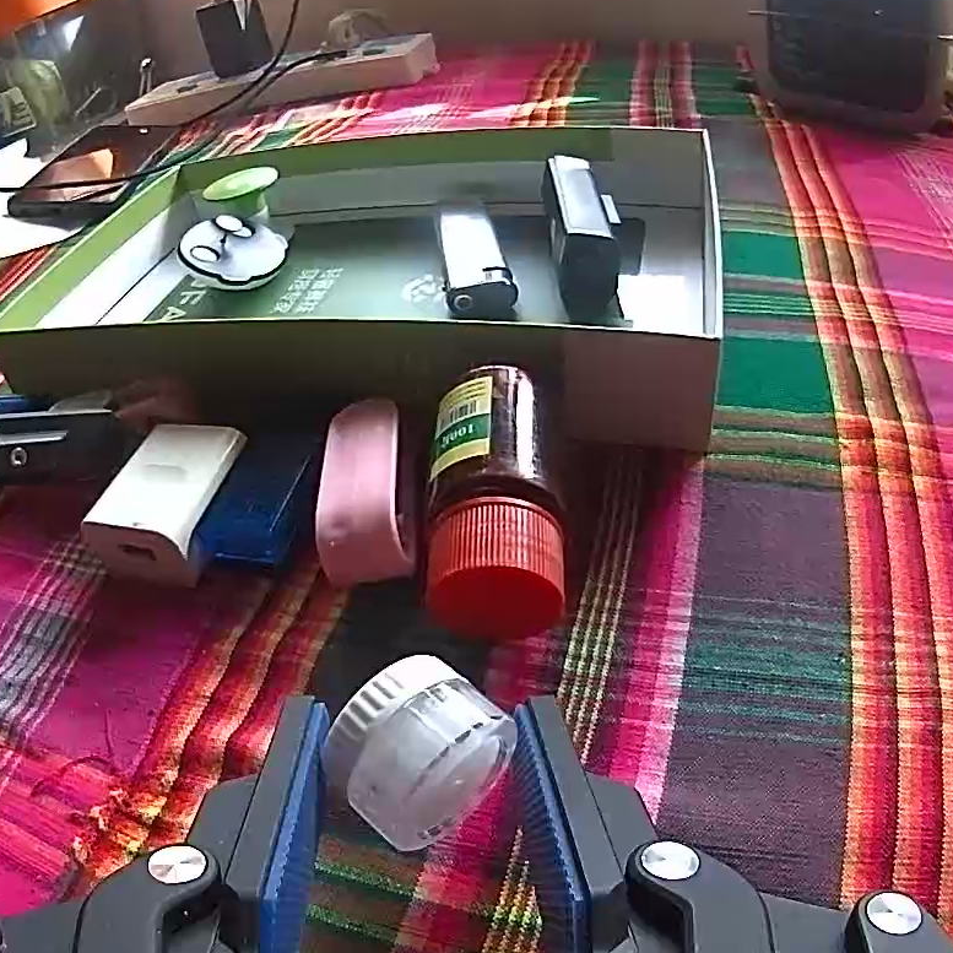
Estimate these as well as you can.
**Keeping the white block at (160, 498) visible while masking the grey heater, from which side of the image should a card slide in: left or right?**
right

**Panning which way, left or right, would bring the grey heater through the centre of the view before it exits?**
right

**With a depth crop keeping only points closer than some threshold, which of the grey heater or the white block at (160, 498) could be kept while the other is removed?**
the white block

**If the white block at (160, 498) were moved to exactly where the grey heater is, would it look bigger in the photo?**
no

